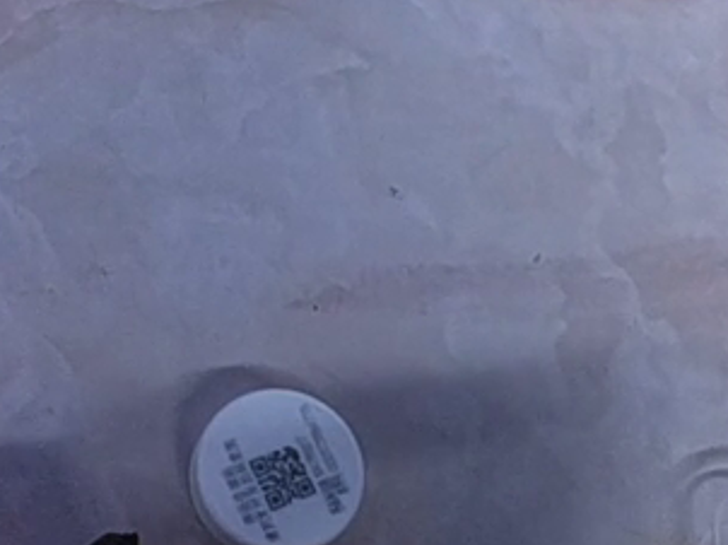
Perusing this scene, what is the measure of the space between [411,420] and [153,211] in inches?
2.25

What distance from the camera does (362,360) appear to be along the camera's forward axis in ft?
0.48

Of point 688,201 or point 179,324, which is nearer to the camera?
point 179,324

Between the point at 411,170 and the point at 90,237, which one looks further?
the point at 411,170

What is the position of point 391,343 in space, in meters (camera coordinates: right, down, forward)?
(0.005, 0.012, 0.150)

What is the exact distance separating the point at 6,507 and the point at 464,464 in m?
0.08

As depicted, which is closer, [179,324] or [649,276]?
[179,324]

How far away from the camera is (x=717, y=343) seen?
169 mm

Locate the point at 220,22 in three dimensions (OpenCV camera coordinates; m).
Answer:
(-0.029, -0.049, 0.164)

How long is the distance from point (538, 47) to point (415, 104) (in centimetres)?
3.7

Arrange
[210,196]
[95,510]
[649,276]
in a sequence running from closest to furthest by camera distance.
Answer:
[95,510] → [210,196] → [649,276]

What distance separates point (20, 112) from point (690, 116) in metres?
0.15

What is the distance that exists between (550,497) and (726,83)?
0.12m

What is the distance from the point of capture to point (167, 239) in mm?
145

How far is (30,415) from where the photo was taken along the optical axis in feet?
0.42

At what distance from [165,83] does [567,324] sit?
0.293 ft

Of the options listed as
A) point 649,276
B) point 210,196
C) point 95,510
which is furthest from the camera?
point 649,276

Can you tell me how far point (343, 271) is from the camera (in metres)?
0.15

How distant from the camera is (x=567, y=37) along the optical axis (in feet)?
0.62

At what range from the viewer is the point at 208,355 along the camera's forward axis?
14.0cm

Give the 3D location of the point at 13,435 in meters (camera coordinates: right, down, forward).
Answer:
(-0.055, 0.026, 0.126)

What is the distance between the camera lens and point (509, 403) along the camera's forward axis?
15.1 centimetres

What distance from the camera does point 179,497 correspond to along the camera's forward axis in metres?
0.13
